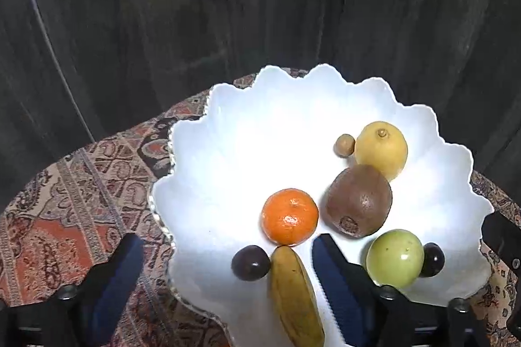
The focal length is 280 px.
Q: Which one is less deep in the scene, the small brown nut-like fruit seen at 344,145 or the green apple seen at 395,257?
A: Pretty sure it's the green apple.
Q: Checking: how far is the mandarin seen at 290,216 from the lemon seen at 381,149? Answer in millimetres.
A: ~101 millimetres
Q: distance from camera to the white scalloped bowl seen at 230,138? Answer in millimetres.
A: Approximately 254 millimetres.
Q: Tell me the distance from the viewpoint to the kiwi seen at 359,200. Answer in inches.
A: The depth is 7.6 inches.
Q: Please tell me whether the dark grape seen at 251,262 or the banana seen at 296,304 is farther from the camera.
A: It would be the dark grape.
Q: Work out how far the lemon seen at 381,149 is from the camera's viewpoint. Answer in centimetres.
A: 21.2 centimetres or so.
